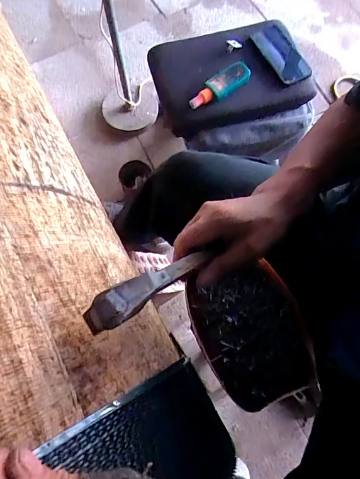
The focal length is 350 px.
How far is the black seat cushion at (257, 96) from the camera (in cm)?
82.7
